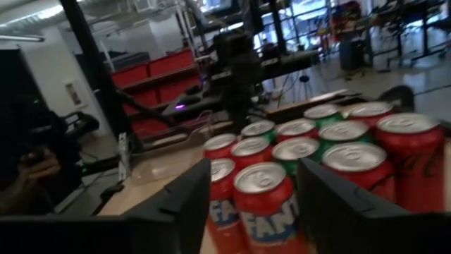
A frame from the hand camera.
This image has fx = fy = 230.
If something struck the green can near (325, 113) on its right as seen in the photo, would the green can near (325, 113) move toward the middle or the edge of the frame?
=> the middle
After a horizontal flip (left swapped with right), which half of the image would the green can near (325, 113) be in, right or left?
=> left
